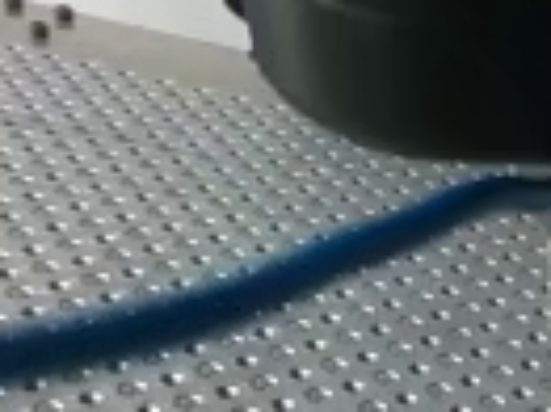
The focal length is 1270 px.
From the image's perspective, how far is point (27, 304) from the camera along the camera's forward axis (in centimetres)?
49.6

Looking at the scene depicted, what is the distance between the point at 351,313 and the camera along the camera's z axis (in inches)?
19.89

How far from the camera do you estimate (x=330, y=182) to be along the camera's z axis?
1.988 ft

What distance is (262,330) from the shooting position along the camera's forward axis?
491 millimetres

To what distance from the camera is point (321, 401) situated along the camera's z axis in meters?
0.456

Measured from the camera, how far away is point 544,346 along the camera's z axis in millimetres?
493

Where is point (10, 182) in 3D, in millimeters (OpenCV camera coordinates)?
(-111, -9, 581)

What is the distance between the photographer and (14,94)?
25.95 inches

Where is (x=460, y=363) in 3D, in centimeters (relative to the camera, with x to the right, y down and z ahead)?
(6.9, 6.0, 48.0)

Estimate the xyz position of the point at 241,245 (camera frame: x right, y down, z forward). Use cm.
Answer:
(-1.4, 1.7, 54.6)

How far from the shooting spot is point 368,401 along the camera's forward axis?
0.455 metres

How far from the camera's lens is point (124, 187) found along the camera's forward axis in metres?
0.586
